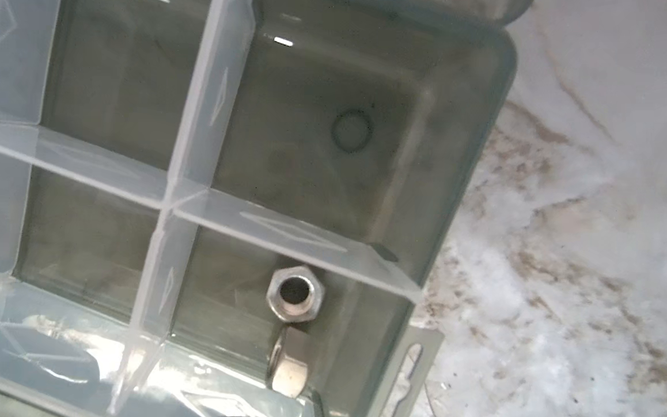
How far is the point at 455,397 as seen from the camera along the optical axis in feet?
0.585

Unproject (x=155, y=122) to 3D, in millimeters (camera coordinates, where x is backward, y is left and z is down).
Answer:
(-148, 72, -33)

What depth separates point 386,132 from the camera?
16.1 centimetres

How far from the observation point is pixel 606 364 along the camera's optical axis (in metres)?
0.184

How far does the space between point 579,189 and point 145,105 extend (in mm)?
170

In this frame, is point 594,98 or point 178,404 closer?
point 178,404

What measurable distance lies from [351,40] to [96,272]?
0.136 m

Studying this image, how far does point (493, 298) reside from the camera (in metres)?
0.175

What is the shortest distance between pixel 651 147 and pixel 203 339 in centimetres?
18.4

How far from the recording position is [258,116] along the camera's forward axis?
0.504 feet

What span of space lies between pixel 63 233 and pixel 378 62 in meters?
0.144

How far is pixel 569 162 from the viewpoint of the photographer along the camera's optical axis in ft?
0.566

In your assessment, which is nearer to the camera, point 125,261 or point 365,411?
point 365,411

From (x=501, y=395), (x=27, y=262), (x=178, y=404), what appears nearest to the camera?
(x=178, y=404)

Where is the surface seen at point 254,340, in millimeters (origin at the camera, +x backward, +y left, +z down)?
(-163, 35, 54)

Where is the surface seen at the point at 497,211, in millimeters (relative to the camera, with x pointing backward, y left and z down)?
(-171, -61, 2)

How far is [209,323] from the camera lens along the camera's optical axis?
0.159 m

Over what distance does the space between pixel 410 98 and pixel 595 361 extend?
12.6cm

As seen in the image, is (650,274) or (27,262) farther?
(650,274)

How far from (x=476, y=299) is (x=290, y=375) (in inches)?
3.21

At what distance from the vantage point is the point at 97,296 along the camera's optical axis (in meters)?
0.151

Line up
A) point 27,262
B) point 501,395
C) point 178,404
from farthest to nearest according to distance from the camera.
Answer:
point 501,395 → point 27,262 → point 178,404

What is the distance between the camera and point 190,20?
5.75 inches
